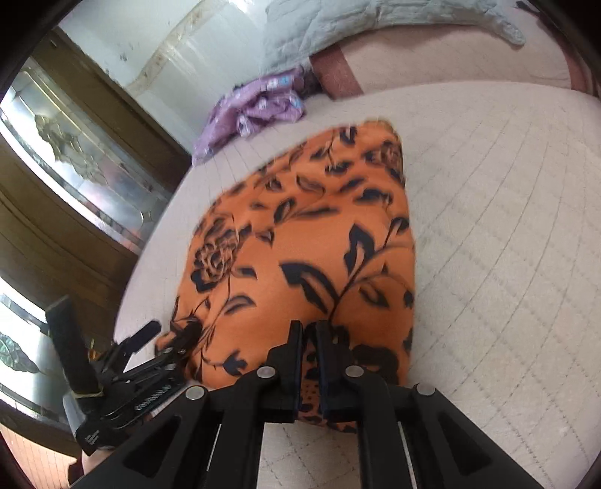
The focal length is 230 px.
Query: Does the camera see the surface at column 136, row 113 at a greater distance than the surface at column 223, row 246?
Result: yes
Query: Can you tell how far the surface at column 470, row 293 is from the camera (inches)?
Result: ~5.4 inches
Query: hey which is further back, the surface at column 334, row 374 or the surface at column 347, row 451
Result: the surface at column 347, row 451
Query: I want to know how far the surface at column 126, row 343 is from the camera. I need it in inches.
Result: ~7.4 inches
